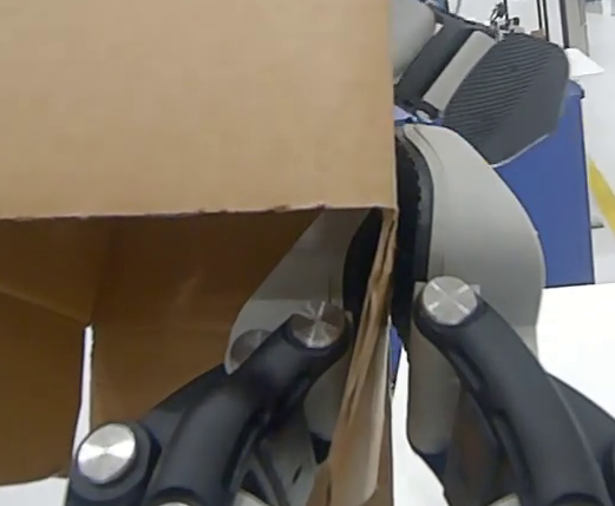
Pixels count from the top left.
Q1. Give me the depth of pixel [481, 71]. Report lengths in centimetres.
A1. 21.7 centimeters

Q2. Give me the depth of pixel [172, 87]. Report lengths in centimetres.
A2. 8.4 centimeters

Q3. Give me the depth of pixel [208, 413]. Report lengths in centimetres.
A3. 7.8 centimeters

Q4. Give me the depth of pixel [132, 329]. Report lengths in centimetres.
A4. 16.1 centimeters

